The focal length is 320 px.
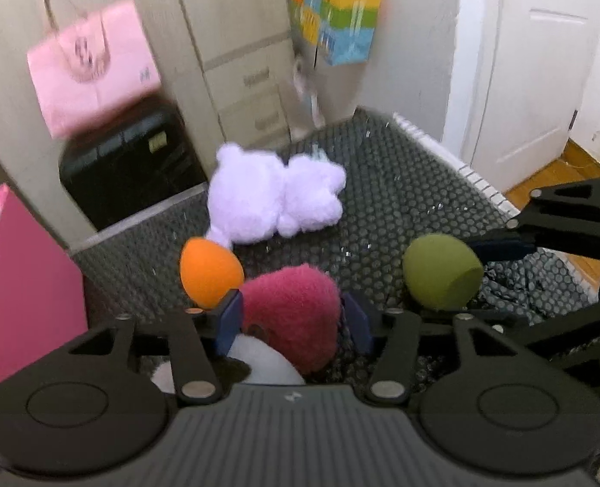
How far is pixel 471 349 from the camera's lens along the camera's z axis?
0.075 meters

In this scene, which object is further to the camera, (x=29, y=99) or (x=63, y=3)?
(x=29, y=99)

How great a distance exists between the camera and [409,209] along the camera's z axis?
23.9cm

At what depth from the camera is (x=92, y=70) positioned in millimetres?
570

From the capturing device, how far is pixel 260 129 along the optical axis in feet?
3.840

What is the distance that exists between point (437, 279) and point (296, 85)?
3.348ft

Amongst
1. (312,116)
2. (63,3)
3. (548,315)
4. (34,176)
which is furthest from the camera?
(312,116)

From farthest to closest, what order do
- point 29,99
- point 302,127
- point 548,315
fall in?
1. point 302,127
2. point 29,99
3. point 548,315

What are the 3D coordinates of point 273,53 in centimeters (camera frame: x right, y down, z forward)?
(-8.7, -65.2, 96.9)

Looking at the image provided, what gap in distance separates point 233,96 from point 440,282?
3.430 ft

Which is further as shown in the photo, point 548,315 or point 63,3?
point 63,3

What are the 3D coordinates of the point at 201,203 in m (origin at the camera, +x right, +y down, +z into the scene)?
(-0.086, -0.035, 0.271)

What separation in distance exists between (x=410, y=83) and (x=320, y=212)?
2.012 ft

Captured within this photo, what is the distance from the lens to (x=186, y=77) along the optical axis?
0.852m

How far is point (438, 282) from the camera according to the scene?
0.146m

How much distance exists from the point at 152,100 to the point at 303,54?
56.7 cm

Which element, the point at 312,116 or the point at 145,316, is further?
the point at 312,116

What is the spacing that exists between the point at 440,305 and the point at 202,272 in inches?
5.20

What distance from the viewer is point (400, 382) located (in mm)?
64

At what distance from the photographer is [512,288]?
189mm

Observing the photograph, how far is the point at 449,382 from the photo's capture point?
5.9 centimetres

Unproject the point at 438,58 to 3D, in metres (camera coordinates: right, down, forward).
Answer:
(0.290, -0.375, 0.539)

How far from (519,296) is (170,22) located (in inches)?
38.82
